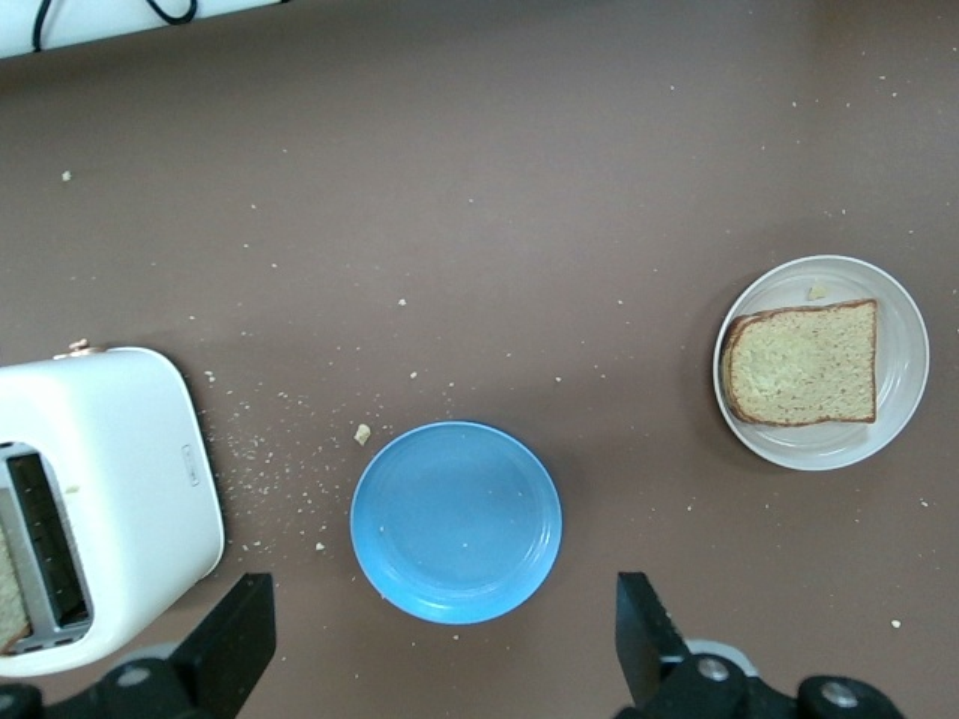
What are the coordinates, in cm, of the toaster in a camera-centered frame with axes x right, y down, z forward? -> (-26.5, 11.0, 40.8)
